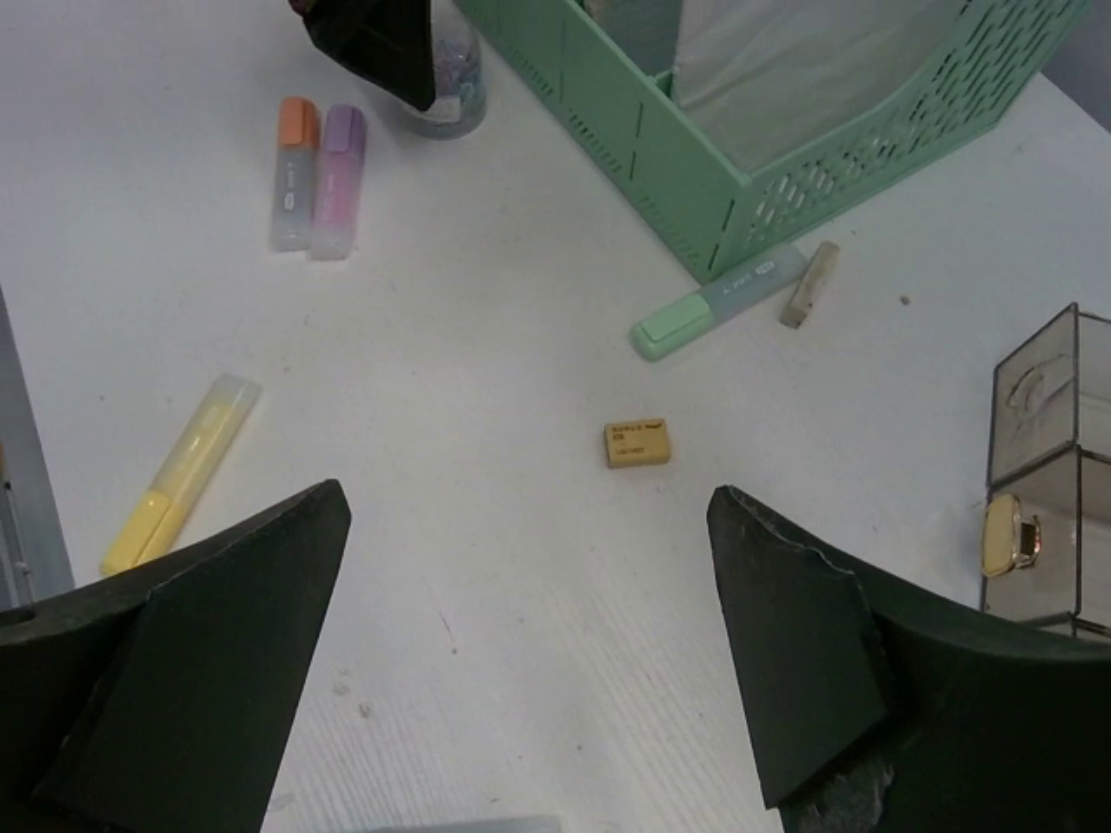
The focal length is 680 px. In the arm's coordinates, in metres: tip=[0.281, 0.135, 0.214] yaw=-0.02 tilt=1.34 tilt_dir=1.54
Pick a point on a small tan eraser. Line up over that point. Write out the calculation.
Small tan eraser: pixel (636, 443)
Going straight down, the gripper lands at: (528, 639)
Error right in the picture ≈ 0.054 m
Error up in the picture ≈ 0.097 m
Picture right, in the arm's axes = (cos(yaw), sin(yaw)) = (cos(-0.02), sin(-0.02)) = (1.000, -0.020)
Picture up, in the arm's axes = (-sin(yaw), cos(yaw)) = (0.020, 1.000)
Move = error right · picture right + error up · picture up = 0.054 · (1.000, -0.020) + 0.097 · (0.020, 1.000) = (0.056, 0.096) m
Goal = tip + move = (0.281, 0.135) + (0.056, 0.096) = (0.337, 0.231) m
Length of the move = √(0.056² + 0.096²) = 0.111 m
Lined up already (within 0.02 m)? 0.111 ≥ 0.02, so no
